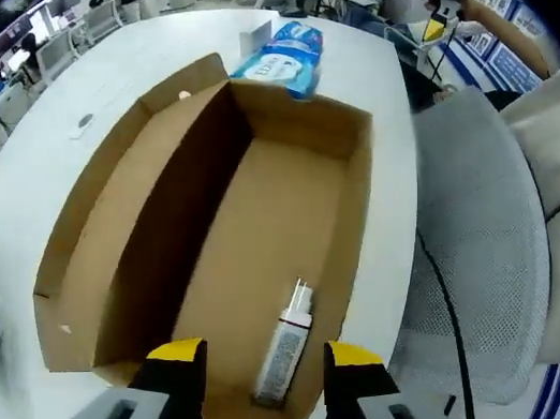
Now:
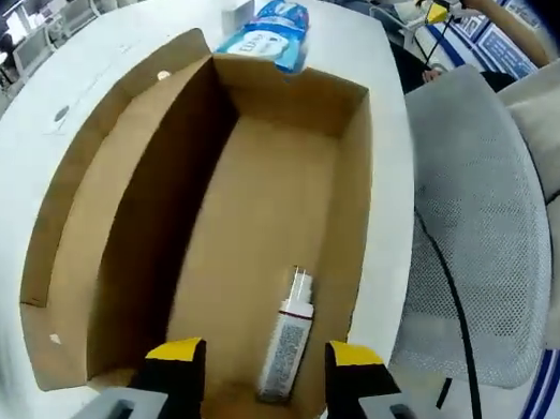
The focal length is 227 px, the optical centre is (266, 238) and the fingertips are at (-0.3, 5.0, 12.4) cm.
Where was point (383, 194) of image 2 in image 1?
[385, 214]
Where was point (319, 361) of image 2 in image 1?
[315, 364]
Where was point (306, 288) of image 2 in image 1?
[306, 300]
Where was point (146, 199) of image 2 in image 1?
[164, 210]
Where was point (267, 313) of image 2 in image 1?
[268, 321]
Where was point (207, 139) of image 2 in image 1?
[223, 158]
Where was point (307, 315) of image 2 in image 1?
[304, 324]
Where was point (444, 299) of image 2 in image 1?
[441, 316]
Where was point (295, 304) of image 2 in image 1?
[294, 314]
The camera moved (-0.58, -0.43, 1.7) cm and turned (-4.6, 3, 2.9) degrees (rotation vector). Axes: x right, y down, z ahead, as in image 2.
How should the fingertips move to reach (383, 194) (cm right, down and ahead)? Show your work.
In image 1: (385, 214)
Lens distortion: significant, but it mostly cancels in the depth
Corrected for the turn = (385, 214) rotated by (4.6, -3, -2.9) degrees = (370, 191)
Shift in x = 370 - 383 = -13 px
Pixels from centre = 370 - 266 = 104 px
Depth = (focal length * move right - pixels from centre * move ahead) / shift = (227 * (-0.58) - 104 * 1.7) / (-13) = (-131.66 - 176.8) / (-13) = -308.46 / (-13) = 23.7 cm
Right of the camera: about 13.7 cm
Down from the camera: about -5.2 cm
From the fingertips = (right, down, depth) - fingertips = (13.7, -5.2, 23.7) - (-0.3, 5.0, 12.4) = (14.0, -10.2, 11.3) cm
Is that point where the fingertips would close? no
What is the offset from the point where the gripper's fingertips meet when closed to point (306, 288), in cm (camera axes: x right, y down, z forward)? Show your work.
In image 1: (306, 300)
Lens distortion: small
Corrected for the turn = (306, 300) rotated by (4.6, -3, -2.9) degrees = (296, 279)
Shift in x = 296 - 306 = -10 px
Pixels from centre = 296 - 266 = 30 px
Depth = (focal length * move right - pixels from centre * move ahead) / shift = (227 * (-0.58) - 30 * 1.7) / (-10) = (-131.66 - 51) / (-10) = -182.66 / (-10) = 18.3 cm
Right of the camera: about 3.3 cm
Down from the camera: about 4.2 cm
From the fingertips = (right, down, depth) - fingertips = (3.3, 4.2, 18.3) - (-0.3, 5.0, 12.4) = (3.6, -0.8, 5.9) cm
Is that point where the fingertips would close? no
